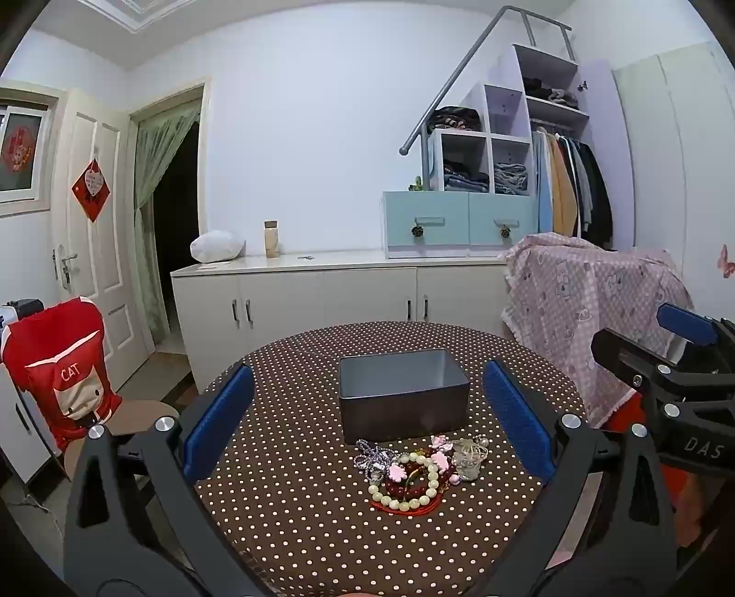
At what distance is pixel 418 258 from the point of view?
1176 mm

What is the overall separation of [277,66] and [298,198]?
35.63 inches

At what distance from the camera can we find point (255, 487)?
206mm

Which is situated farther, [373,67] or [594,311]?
[373,67]

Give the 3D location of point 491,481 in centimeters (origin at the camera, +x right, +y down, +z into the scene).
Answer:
(11.7, 18.9, 20.6)

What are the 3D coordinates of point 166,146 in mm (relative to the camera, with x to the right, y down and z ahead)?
(-1517, -1030, 1528)

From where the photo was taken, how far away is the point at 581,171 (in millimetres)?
1041

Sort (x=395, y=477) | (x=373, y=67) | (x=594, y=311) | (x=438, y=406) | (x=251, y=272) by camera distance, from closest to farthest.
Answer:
1. (x=395, y=477)
2. (x=438, y=406)
3. (x=594, y=311)
4. (x=251, y=272)
5. (x=373, y=67)

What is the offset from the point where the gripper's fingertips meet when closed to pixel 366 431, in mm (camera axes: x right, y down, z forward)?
(-3, 122, 143)

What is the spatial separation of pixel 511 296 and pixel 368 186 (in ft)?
3.029

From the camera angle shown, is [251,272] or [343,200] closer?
[251,272]

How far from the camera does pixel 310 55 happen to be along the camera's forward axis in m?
1.292

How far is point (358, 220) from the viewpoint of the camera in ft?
4.987

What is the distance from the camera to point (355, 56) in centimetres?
129.4

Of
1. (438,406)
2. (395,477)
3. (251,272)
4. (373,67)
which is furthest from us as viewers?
(373,67)

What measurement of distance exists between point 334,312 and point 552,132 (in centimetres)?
156.5

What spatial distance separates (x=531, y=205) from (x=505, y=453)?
1.216 m

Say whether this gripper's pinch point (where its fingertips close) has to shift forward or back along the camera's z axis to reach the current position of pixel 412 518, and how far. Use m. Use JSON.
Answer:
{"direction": "forward", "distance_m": 0.047}

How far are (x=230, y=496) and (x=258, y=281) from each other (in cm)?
101.5

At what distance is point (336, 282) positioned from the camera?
1126 millimetres

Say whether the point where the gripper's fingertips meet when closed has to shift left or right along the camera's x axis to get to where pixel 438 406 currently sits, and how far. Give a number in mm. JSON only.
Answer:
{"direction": "right", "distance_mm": 73}

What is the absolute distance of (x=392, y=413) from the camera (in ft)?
0.888

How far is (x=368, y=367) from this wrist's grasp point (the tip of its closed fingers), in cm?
20.3

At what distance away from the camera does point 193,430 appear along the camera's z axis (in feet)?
0.207

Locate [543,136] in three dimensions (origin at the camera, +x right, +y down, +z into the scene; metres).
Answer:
(0.838, -0.713, 1.048)

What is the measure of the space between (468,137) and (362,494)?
4.390 feet

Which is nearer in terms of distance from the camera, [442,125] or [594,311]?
[594,311]
